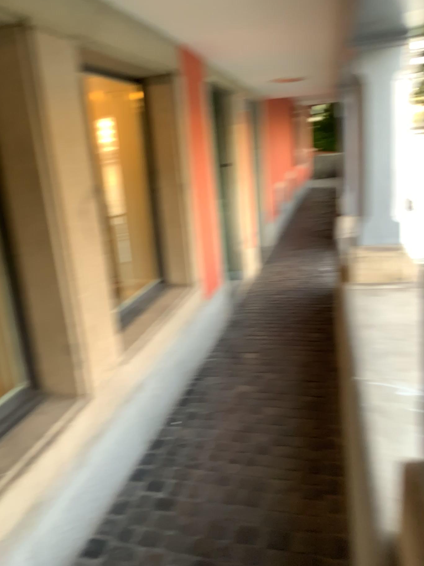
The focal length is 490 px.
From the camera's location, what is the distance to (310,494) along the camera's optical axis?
207 cm

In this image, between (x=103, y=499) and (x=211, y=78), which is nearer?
(x=103, y=499)

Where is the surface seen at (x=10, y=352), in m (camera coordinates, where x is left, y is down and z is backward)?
(0.84, 0.29, -2.05)

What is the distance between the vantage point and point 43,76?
1.68m

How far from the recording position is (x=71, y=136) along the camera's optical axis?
1.85m

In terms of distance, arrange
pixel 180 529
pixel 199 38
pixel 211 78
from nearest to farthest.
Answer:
pixel 180 529 → pixel 199 38 → pixel 211 78

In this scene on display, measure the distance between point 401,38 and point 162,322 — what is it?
1826mm

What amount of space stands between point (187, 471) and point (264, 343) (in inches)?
60.0

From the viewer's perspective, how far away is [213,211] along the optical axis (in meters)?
3.75

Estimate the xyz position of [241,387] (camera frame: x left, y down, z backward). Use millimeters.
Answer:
(-178, 639, -3001)

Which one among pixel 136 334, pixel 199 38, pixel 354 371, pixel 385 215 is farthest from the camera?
pixel 199 38

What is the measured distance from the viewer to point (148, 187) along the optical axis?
3375 millimetres

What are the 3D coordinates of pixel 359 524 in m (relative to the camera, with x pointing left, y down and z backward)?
(-0.32, 0.52, -1.06)

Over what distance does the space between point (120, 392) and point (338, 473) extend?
3.39ft

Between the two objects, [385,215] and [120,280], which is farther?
[120,280]

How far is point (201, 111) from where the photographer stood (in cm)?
329

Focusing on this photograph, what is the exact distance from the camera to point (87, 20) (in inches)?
77.8

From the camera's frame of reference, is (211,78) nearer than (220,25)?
No

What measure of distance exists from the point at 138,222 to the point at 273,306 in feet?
5.22

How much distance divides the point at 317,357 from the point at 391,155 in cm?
152

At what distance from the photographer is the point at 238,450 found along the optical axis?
2390 millimetres

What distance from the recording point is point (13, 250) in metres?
1.88

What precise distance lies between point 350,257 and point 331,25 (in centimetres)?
146
